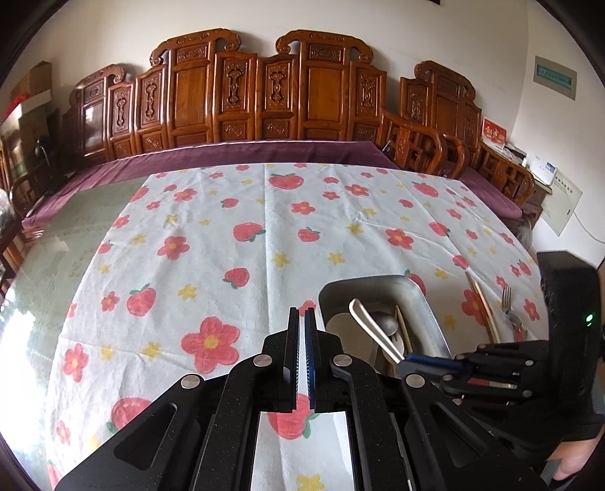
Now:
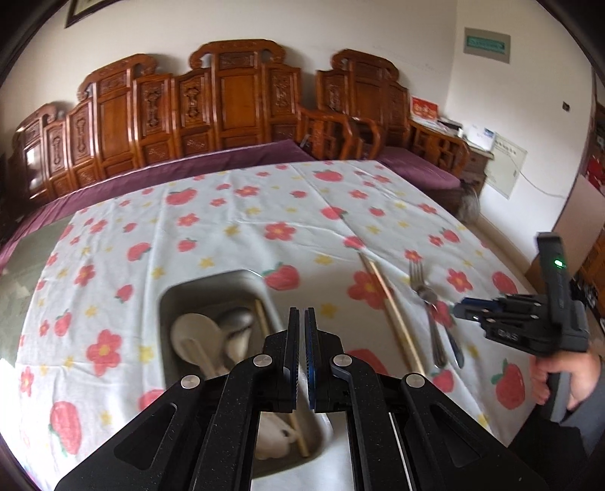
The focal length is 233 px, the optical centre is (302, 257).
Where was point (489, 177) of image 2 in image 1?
[545, 211]
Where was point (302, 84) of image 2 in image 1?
[386, 88]
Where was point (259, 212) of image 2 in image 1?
[375, 214]
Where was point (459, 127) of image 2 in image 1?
[524, 156]
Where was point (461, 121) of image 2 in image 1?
[526, 150]
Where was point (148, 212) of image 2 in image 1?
[250, 190]
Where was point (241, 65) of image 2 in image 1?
[329, 58]
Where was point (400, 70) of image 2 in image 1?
[476, 90]
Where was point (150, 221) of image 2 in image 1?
[256, 200]
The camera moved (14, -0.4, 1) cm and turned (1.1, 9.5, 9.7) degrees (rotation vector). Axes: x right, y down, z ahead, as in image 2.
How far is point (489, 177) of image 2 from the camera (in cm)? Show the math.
In image 1: (545, 211)
Lens distortion: too large to triangulate
Depth ≈ 128.9 cm
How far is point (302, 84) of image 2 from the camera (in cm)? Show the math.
In image 1: (386, 88)
Lens distortion: too large to triangulate
Depth ≈ 107.8 cm
